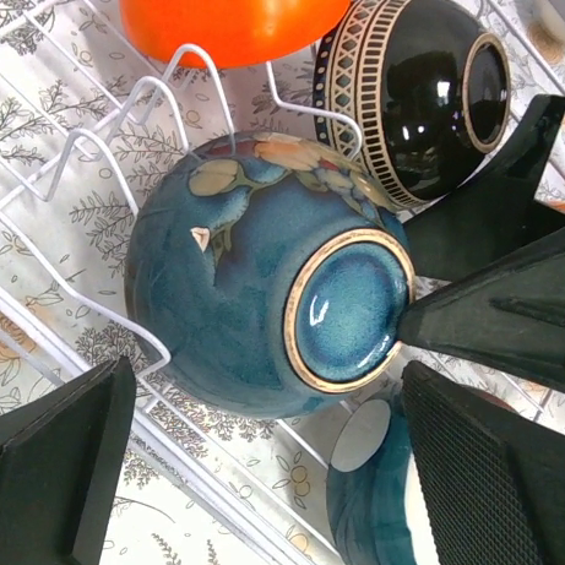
Relative to the fingertips, the closer of the dish rack at (14, 202) and the teal blue bowl at (234, 282) is the teal blue bowl.
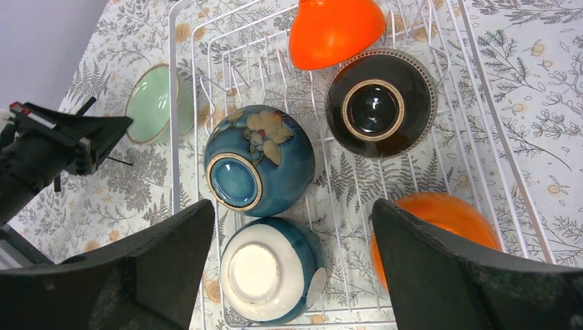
Relative to the fingertips, the closer of the cream-white bowl at (268, 268) and the teal blue bowl at (261, 168) is the teal blue bowl.
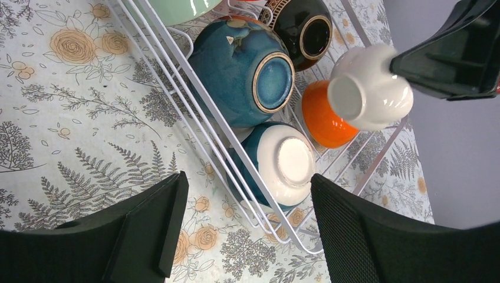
Relative to the fingertips, the closer of the rack at (288, 227) and the cream-based bowl at (283, 161) is the rack.
